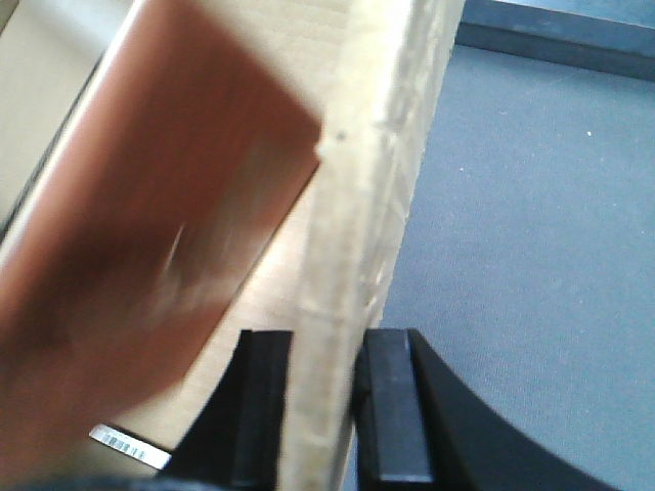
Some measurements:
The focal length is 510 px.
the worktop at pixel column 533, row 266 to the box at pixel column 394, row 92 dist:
526 mm
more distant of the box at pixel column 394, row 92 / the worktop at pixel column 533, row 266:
The worktop
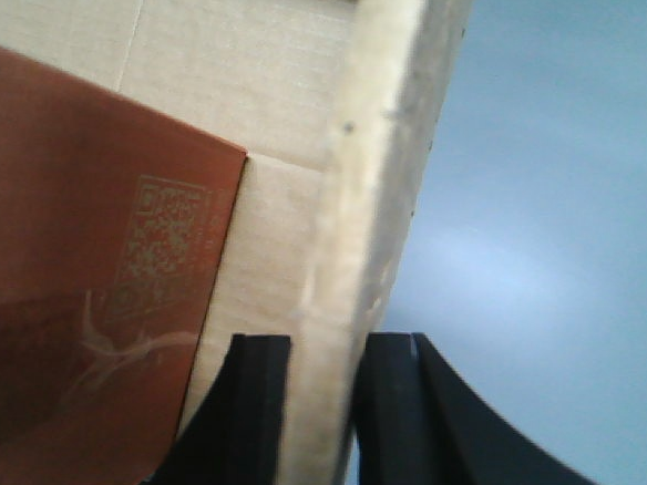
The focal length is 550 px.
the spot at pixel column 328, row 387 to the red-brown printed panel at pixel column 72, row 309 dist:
92 mm
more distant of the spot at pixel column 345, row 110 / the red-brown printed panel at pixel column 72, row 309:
The red-brown printed panel at pixel column 72, row 309
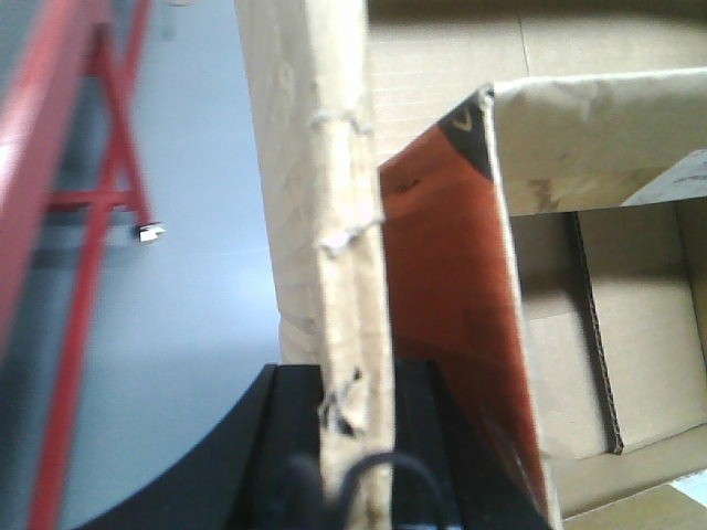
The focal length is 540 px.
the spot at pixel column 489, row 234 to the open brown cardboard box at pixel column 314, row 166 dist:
56 mm
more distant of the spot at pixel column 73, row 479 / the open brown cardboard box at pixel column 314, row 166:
The spot at pixel column 73, row 479
